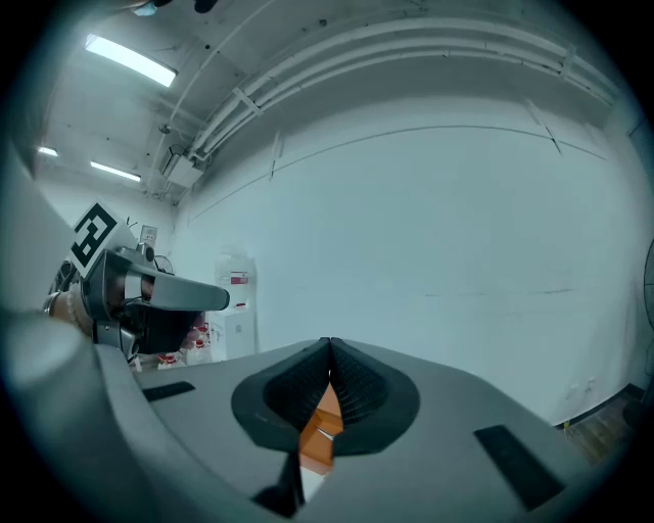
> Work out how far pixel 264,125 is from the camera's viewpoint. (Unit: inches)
65.0 in.
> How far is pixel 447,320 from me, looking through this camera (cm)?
Somewhere near 63.0 cm.
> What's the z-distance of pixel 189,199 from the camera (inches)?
101.8 in from the camera.
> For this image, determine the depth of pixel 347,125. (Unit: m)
Roughly 1.046 m from the viewpoint.
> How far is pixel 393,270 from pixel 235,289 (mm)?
~1135 mm
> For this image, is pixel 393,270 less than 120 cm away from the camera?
yes
